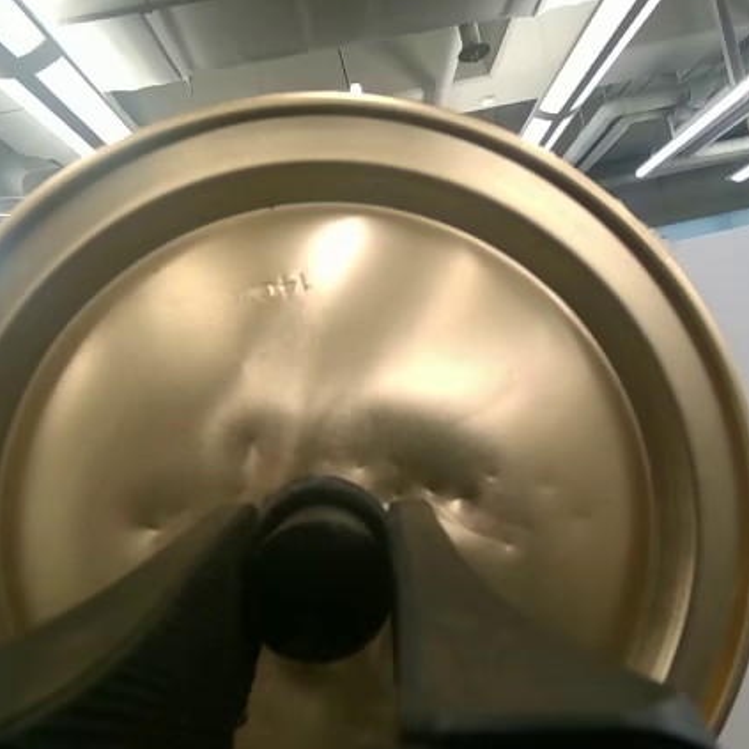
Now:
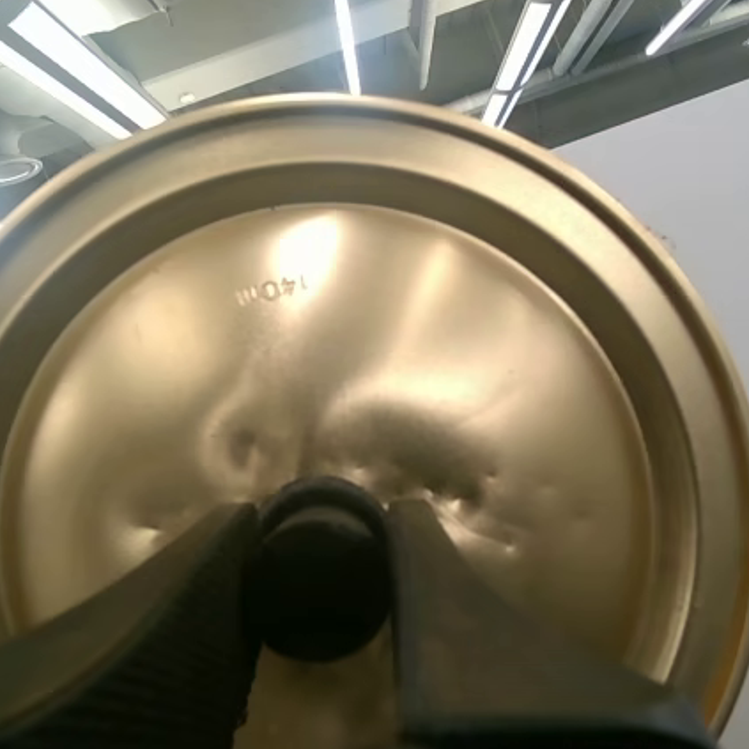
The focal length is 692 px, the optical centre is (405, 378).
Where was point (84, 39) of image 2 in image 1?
[105, 95]
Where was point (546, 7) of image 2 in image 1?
[547, 123]
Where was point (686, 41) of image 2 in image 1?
[674, 169]
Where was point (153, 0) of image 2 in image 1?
[177, 69]
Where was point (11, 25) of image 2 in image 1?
[37, 74]
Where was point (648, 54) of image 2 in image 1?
[639, 175]
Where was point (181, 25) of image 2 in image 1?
[200, 94]
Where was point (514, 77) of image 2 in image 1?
hidden
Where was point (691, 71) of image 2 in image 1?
[677, 197]
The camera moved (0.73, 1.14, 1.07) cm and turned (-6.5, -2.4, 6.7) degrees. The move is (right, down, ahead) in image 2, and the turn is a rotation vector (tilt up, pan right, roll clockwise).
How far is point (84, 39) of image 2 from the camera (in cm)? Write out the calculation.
Same point in image 1: (105, 95)
Lens distortion: small
Corrected for the turn = (105, 95) rotated by (6.5, 2.4, -6.7) degrees = (88, 43)
Shift in x = 88 - 84 = 4 px, too small to triangulate
Estimated depth ≈ 224.0 cm
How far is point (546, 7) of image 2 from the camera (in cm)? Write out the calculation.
Same point in image 1: (547, 123)
Lens distortion: small
Corrected for the turn = (547, 123) rotated by (6.5, 2.4, -6.7) degrees = (548, 9)
Shift in x = 548 - 546 = 2 px, too small to triangulate
Estimated depth ≈ 293.6 cm
